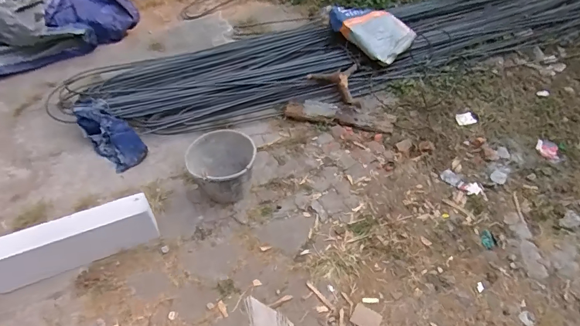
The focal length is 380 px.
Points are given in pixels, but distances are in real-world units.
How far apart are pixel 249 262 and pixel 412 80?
140.2 cm

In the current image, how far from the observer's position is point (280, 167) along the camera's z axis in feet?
5.834

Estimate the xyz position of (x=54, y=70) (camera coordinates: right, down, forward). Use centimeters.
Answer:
(-128.8, -50.4, 207.7)

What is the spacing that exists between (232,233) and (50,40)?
147.9cm

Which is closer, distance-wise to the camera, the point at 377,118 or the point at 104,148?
the point at 104,148

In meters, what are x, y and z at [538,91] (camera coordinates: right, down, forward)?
(1.385, -0.401, 2.122)

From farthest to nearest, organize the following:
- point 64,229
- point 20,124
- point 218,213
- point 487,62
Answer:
point 487,62, point 20,124, point 218,213, point 64,229

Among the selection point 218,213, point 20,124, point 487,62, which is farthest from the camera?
point 487,62

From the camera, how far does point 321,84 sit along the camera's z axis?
2.109 metres

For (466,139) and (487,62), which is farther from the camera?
(487,62)

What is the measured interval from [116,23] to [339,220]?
1713 mm

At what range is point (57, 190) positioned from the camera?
1631 mm

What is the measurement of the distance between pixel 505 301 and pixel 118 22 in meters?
2.376

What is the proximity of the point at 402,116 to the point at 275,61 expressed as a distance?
2.638ft

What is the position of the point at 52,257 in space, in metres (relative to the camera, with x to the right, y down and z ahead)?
(-0.827, 0.327, 1.322)

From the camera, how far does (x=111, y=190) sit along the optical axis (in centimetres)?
169.3

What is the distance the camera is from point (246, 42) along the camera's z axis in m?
2.341

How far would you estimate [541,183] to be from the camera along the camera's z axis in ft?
5.516

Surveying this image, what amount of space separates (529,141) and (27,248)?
84.62 inches

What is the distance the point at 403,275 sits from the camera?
1.444 metres

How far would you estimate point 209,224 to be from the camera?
1.577m

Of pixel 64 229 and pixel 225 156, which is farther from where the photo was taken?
pixel 225 156

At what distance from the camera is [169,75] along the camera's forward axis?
2.052m
